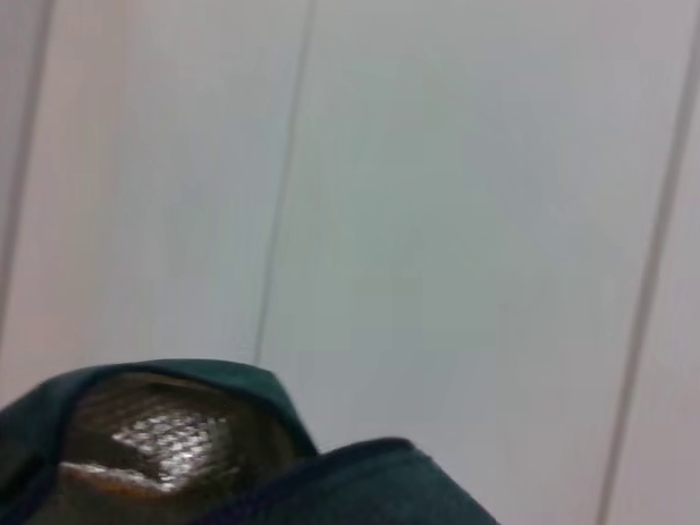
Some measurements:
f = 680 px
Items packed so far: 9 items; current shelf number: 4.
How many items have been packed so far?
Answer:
9 items.
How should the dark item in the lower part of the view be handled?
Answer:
It should be grasped gently by its edge, as it appears to be soft and flexible.
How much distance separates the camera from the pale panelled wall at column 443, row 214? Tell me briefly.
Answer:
51.0 cm from the camera.
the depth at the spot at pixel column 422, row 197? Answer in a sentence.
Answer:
I'd say 52.3 cm.
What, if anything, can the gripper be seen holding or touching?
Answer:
Nothing clearly visible.
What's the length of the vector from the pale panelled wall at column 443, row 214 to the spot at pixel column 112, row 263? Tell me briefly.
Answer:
About 51.5 cm, straight-line.
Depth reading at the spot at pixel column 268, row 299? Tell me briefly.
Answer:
64.6 cm from the camera.
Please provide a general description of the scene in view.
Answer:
A pale surface divided by thin, slightly slanted lines fills most of the view. At the lower edge there is a dark teal, fabric-like item with an opening, inside which a shiny, brownish, textured surface can be seen. The image is somewhat blurred.
